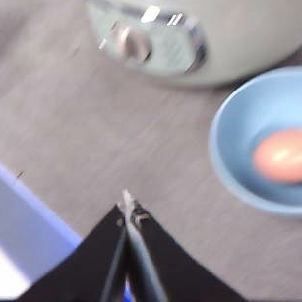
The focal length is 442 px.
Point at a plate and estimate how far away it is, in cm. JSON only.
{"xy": [239, 170], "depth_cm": 36.7}
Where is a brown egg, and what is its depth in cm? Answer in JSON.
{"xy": [293, 155], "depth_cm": 34.7}
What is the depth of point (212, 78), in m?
0.403
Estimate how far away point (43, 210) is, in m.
0.430
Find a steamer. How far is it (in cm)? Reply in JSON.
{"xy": [229, 23], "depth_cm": 34.7}
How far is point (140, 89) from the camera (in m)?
0.465
